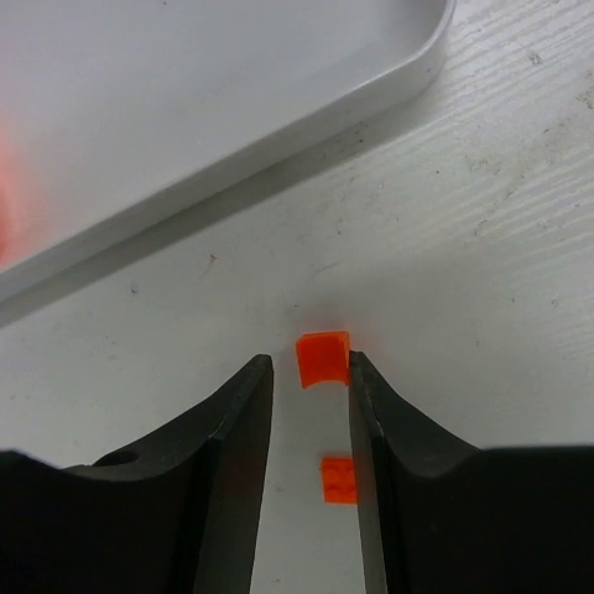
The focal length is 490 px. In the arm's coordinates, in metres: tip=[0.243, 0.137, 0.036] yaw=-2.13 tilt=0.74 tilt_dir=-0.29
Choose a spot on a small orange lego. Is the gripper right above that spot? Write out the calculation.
Small orange lego: at (339, 485)
Going straight down, the gripper lands at: (318, 353)
Gap right in the picture ≈ 0.006 m
Gap up in the picture ≈ -0.049 m
Picture right, in the arm's axes = (cos(yaw), sin(yaw)) = (cos(-2.13), sin(-2.13)) = (-0.531, -0.848)
Picture up, in the arm's axes = (-sin(yaw), cos(yaw)) = (0.848, -0.531)
Move = gap right * picture right + gap up * picture up = 0.006 * (-0.531, -0.848) + (-0.049) * (0.848, -0.531) = (-0.045, 0.021) m
Target = tip + move = (0.243, 0.137) + (-0.045, 0.021) = (0.198, 0.158) m
Length of the move = sqrt((-0.045)^2 + 0.021^2) = 0.050 m
Lined up (within 0.02 m)? 0.050 >= 0.02, so no
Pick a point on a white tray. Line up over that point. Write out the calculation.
White tray: at (128, 110)
Going straight down, the gripper lands at: (318, 353)
Gap right in the picture ≈ -0.061 m
Gap up in the picture ≈ 0.079 m
Picture right, in the arm's axes = (cos(yaw), sin(yaw)) = (cos(-2.13), sin(-2.13)) = (-0.531, -0.848)
Picture up, in the arm's axes = (-sin(yaw), cos(yaw)) = (0.848, -0.531)
Move = gap right * picture right + gap up * picture up = -0.061 * (-0.531, -0.848) + 0.079 * (0.848, -0.531) = (0.099, 0.010) m
Target = tip + move = (0.243, 0.137) + (0.099, 0.010) = (0.342, 0.147) m
Length of the move = sqrt(0.099^2 + 0.010^2) = 0.100 m
Already lined up (within 0.02 m)? 0.100 >= 0.02, so no
